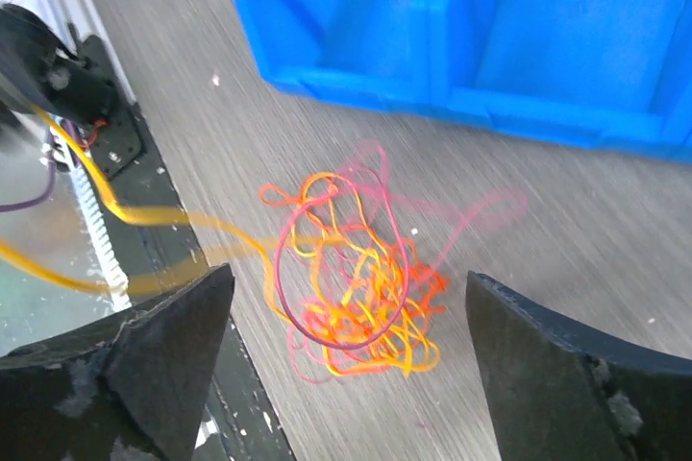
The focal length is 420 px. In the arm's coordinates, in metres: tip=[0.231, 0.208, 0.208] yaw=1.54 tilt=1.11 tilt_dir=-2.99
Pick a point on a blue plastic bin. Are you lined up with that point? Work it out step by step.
Blue plastic bin: at (575, 72)
Going straight down, the gripper lands at: (438, 299)
Offset right in the image ≈ 0.111 m
Offset up in the image ≈ 0.167 m
Image right, in the arm's axes = (cos(yaw), sin(yaw)) = (cos(1.54), sin(1.54)) = (0.031, 1.000)
Image up, in the arm's axes = (-sin(yaw), cos(yaw)) = (-1.000, 0.031)
Move = offset right × image right + offset up × image up = 0.111 × (0.031, 1.000) + 0.167 × (-1.000, 0.031) = (-0.164, 0.116) m
Target = tip + move = (0.231, 0.208) + (-0.164, 0.116) = (0.067, 0.324) m
Length of the move = √((-0.164)² + 0.116²) = 0.201 m
Lined up (within 0.02 m)? 0.201 ≥ 0.02, so no
